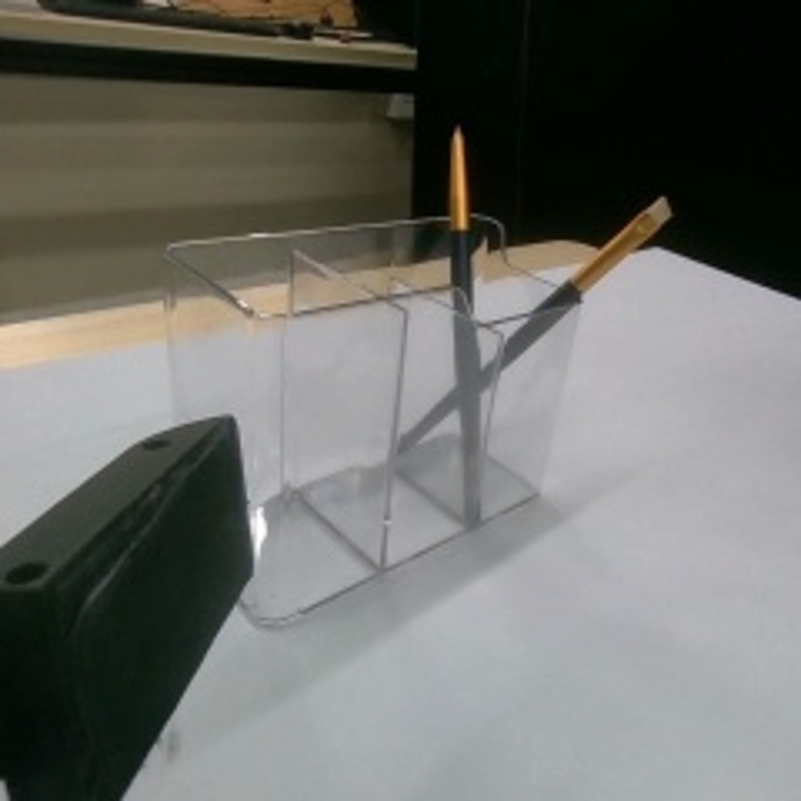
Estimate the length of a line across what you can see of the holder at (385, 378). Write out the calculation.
True size ≈ 11.3 cm
Edge pixels: (363, 228), (393, 560)
Apparent size = √((393 − 363)² + (560 − 228)²) = 333 px
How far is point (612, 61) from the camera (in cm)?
120.4
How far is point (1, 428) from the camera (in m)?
0.284
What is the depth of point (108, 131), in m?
1.360
